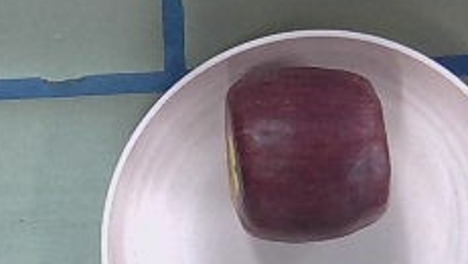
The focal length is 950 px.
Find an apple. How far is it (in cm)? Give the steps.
Location: (302, 126)
Opposite edges: (305, 68), (312, 241)
Apparent size = sqrt((312 - 305)**2 + (241 - 68)**2) = 173 px
Physical size ~ 7.2 cm
Depth = focal length * physical size / apparent size = 950 * 7.2 / 173 = 39.5 cm
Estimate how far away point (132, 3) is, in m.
0.440
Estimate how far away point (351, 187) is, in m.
0.386
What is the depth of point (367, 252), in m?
0.458
